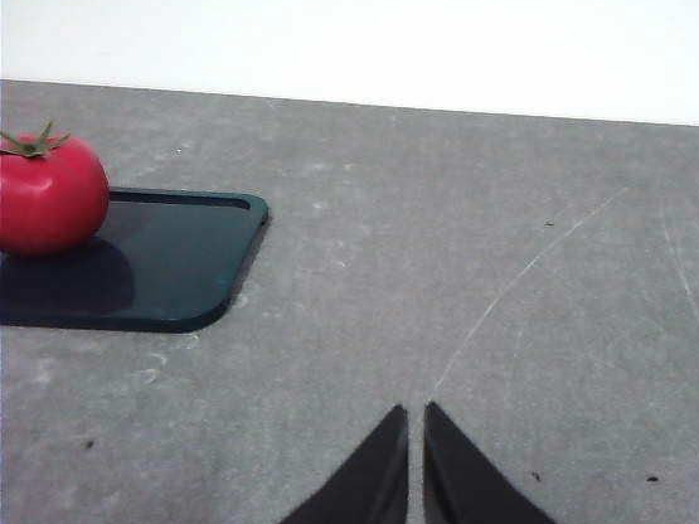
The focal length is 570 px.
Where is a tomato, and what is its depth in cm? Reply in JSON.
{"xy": [54, 187], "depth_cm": 33.1}
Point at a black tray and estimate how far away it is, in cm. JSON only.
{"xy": [160, 266], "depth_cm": 36.0}
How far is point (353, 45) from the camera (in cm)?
64.4
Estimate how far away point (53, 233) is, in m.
0.34
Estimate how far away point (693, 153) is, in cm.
62.8
